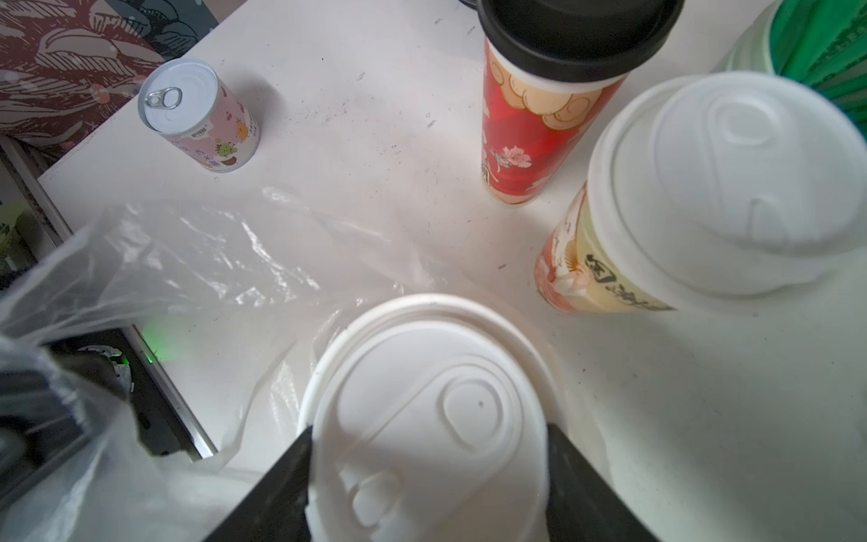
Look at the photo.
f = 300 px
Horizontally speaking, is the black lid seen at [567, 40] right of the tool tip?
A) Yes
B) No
A) Yes
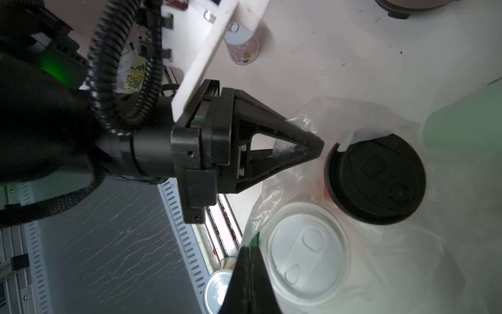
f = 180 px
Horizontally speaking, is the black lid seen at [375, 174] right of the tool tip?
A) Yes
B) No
A) Yes
